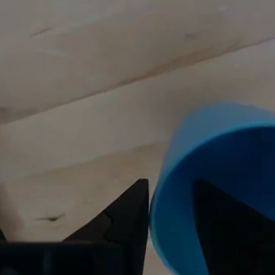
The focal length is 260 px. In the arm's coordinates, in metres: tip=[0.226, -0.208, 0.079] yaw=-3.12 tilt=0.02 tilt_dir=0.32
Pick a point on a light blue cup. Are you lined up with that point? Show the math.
Light blue cup: pixel (267, 189)
Going straight down, the gripper lands at: (164, 128)
Offset right in the image ~ 0.059 m
Offset up in the image ~ -0.020 m
Image right, in the arm's axes = (cos(yaw), sin(yaw)) = (cos(-3.12), sin(-3.12)) = (-1.000, -0.022)
Image up, in the arm's axes = (-sin(yaw), cos(yaw)) = (0.022, -1.000)
Move = offset right * image right + offset up * image up = 0.059 * (-1.000, -0.022) + (-0.020) * (0.022, -1.000) = (-0.059, 0.019) m
Goal = tip + move = (0.226, -0.208) + (-0.059, 0.019) = (0.167, -0.189) m
Length of the move = sqrt((-0.059)**2 + 0.019**2) = 0.062 m
Lined up (within 0.02 m)? 0.062 >= 0.02, so no
